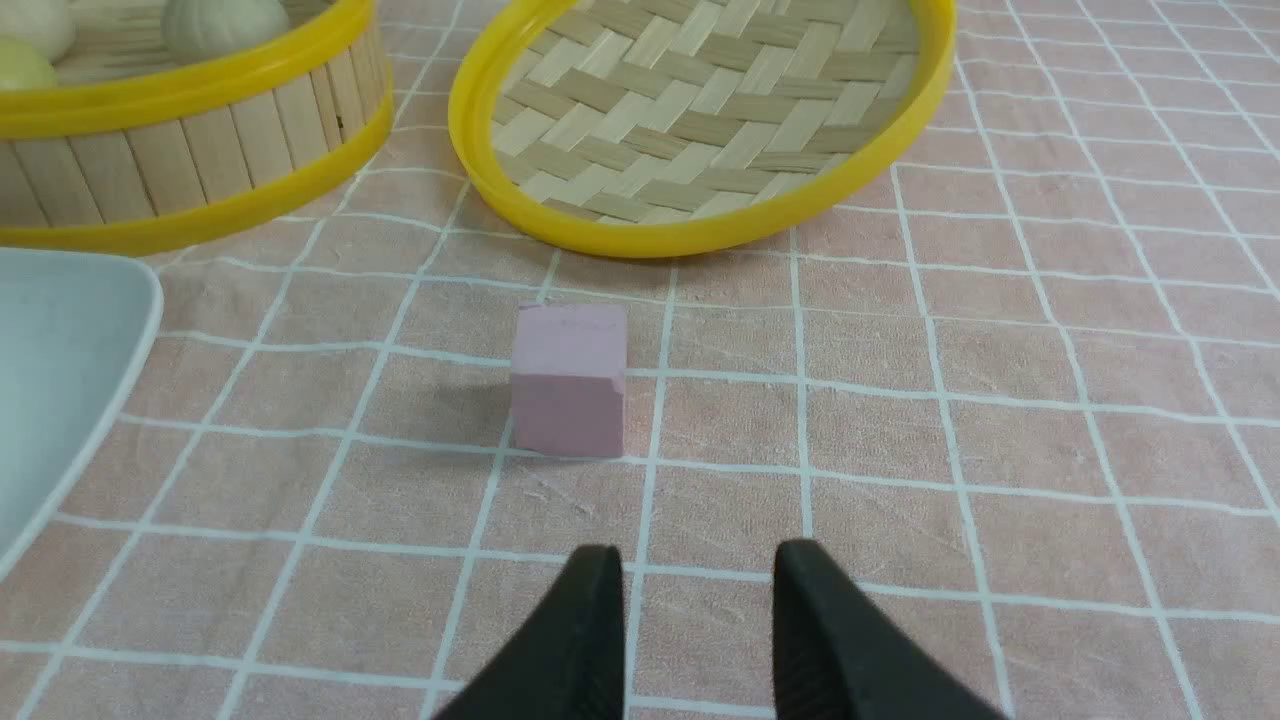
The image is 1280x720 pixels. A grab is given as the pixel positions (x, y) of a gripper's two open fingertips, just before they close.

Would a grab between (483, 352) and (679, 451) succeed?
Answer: Yes

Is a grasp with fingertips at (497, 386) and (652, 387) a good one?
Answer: Yes

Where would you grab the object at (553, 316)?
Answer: [[488, 398], [661, 400]]

